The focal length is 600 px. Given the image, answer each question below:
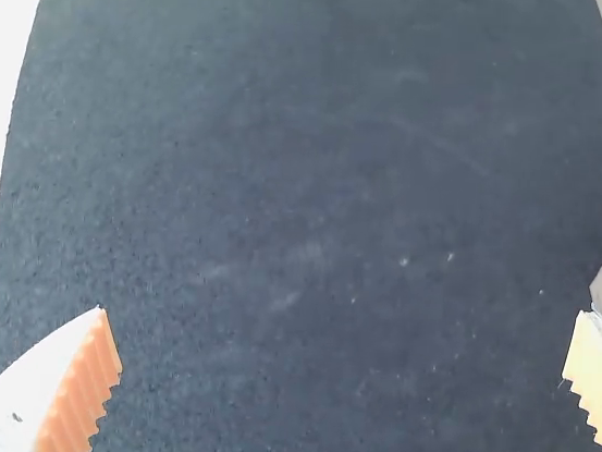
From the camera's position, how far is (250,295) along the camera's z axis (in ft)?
1.119

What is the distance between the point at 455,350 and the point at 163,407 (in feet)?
0.540

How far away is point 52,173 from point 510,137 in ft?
1.069

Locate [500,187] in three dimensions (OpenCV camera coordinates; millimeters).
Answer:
(119, -23, 346)

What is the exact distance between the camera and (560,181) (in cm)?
34.1

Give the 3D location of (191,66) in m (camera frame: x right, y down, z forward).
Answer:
(-0.085, -0.121, 0.438)

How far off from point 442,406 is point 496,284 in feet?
0.247

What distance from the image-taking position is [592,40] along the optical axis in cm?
38.9

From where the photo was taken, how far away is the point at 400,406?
297mm

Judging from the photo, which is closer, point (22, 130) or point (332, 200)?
point (332, 200)

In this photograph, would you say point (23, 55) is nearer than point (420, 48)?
No

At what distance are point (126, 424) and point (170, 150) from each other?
186 millimetres

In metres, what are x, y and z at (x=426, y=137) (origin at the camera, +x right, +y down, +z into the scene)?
(0.079, -0.056, 0.371)

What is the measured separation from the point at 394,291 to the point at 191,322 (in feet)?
0.386

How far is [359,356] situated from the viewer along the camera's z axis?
1.029 ft

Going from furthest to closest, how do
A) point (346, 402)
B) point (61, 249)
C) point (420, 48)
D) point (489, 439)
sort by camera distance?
point (420, 48), point (61, 249), point (346, 402), point (489, 439)

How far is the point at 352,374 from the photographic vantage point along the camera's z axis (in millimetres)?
310

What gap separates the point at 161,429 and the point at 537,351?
21.2 cm

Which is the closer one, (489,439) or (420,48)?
(489,439)

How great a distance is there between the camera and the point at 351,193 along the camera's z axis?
36.1cm

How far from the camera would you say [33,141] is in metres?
0.437

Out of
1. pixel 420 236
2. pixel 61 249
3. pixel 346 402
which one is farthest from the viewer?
pixel 61 249

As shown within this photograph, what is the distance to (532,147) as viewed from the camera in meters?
0.355
